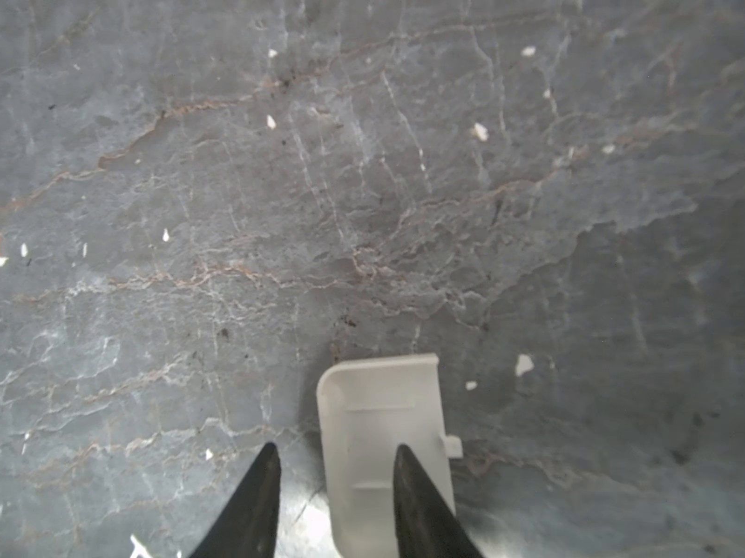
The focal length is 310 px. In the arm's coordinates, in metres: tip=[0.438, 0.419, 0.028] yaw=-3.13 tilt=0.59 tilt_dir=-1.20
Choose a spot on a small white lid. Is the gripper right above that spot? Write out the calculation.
Small white lid: pixel (379, 396)
Spot straight below the gripper: (341, 444)
Offset right in the picture ≈ 0.012 m
Offset up in the picture ≈ 0.015 m
Picture right, in the arm's axes = (cos(yaw), sin(yaw)) = (cos(-3.13), sin(-3.13)) = (-1.000, -0.012)
Picture up, in the arm's axes = (-sin(yaw), cos(yaw)) = (0.012, -1.000)
Move = offset right · picture right + offset up · picture up = 0.012 · (-1.000, -0.012) + 0.015 · (0.012, -1.000) = (-0.012, -0.015) m
Goal = tip + move = (0.438, 0.419) + (-0.012, -0.015) = (0.426, 0.404) m
Distance to move = √((-0.012)² + (-0.015)²) = 0.019 m
Lined up (within 0.02 m)? 0.019 < 0.02, so yes
